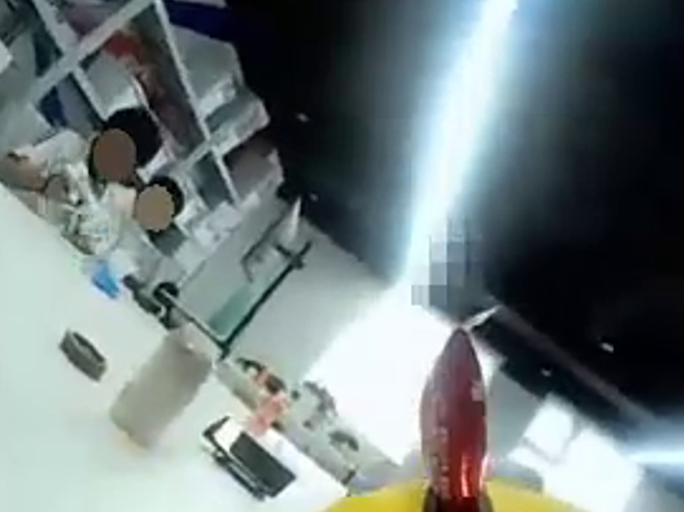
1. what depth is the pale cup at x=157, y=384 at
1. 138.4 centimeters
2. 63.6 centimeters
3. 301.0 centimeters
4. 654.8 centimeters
2.
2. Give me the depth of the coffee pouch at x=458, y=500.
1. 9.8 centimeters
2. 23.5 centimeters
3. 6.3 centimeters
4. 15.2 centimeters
1.
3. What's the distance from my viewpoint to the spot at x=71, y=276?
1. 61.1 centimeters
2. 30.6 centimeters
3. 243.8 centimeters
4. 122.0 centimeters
4.
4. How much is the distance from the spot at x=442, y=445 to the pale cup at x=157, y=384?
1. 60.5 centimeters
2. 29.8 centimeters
1.
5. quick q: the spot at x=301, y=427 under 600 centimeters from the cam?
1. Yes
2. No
1.
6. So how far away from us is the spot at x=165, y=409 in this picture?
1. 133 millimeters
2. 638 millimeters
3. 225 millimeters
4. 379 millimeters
2.
